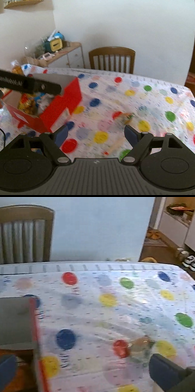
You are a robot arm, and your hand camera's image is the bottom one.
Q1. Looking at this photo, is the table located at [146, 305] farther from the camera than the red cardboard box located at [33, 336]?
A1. yes

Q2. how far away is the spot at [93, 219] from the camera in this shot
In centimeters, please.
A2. approx. 120.6 centimeters

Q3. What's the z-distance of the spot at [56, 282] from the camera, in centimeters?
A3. approx. 52.6 centimeters

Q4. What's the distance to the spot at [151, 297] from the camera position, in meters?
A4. approx. 0.546 meters

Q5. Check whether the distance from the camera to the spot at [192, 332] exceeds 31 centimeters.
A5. yes

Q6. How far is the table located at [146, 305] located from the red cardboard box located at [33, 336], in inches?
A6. approx. 12.7 inches

